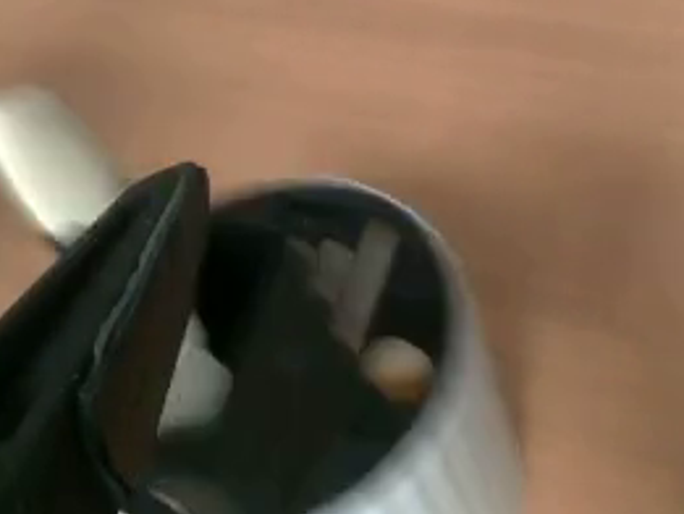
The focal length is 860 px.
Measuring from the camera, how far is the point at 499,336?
20.87 inches

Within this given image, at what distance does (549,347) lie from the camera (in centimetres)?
52.2

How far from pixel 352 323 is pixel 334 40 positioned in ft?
1.560

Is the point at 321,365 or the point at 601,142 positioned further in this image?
the point at 601,142

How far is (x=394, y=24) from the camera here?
741 millimetres

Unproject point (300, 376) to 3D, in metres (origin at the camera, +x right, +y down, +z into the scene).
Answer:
(-0.014, 0.042, 0.314)

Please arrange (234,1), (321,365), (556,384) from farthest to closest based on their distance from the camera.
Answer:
(234,1) > (556,384) > (321,365)

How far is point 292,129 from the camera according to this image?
698 mm

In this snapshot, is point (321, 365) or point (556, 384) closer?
point (321, 365)

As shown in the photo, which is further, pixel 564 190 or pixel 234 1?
pixel 234 1

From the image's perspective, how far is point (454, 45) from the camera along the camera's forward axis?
2.308ft

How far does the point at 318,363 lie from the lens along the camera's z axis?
0.316m

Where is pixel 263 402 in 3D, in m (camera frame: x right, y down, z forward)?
(-0.026, 0.051, 0.312)

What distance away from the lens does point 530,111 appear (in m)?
0.642

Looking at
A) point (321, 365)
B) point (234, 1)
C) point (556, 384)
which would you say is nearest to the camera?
point (321, 365)

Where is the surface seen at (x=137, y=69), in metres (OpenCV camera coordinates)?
(-0.181, -0.170, 0.795)

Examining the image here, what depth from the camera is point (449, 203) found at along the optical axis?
1.995ft

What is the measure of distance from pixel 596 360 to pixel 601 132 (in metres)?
0.188

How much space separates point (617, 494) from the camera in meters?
0.463

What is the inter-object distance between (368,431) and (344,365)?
27 mm

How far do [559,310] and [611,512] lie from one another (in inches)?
5.14

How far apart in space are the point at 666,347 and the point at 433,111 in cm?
27.0

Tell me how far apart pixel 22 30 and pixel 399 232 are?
0.670 meters
